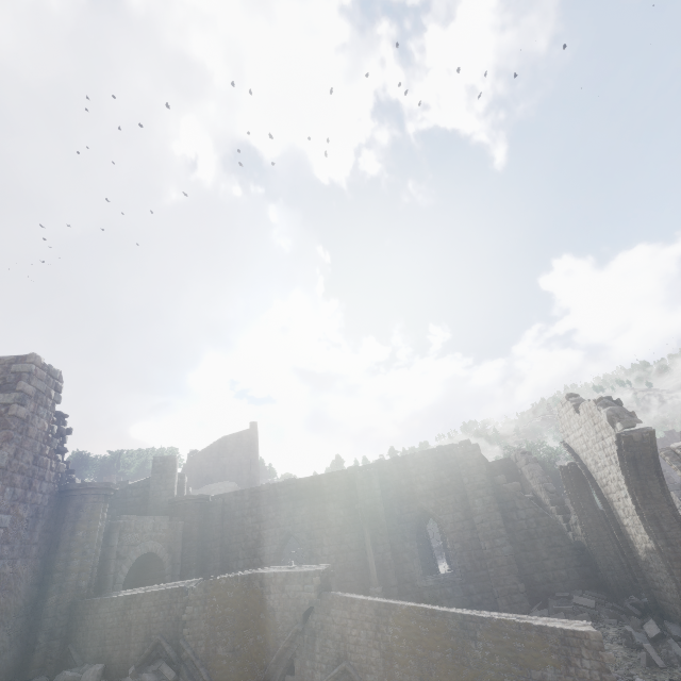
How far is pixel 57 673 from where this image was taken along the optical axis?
11.3 m

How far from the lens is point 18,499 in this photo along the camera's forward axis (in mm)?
11562

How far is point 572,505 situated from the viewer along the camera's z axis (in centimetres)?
1554

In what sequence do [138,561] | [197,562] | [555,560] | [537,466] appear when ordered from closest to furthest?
[555,560] < [138,561] < [197,562] < [537,466]

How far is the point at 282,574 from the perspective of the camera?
9508mm

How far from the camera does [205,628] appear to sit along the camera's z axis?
980 cm

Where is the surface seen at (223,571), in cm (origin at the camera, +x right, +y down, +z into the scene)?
(-647, 1285, 1891)

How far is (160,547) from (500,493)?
1731 cm

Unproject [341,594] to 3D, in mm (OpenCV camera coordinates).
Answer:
(14, 6685, 8969)

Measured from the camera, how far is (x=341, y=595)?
350 inches

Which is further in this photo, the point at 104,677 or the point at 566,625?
the point at 104,677

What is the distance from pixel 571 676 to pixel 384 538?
36.7 feet

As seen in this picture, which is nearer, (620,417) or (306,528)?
(620,417)

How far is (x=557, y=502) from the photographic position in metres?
19.7

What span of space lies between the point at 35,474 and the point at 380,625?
12.9 metres

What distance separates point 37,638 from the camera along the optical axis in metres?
11.5

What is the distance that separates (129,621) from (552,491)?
21.4 metres

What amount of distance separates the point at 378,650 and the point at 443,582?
9760 millimetres

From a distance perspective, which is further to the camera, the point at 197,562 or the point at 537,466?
the point at 537,466

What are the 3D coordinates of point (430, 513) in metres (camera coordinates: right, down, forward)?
(4.62, 8.88, 17.48)

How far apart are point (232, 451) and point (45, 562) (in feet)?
140

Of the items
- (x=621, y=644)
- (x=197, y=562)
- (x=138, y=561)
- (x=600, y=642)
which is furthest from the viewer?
(x=197, y=562)

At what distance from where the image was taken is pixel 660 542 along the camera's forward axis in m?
9.73
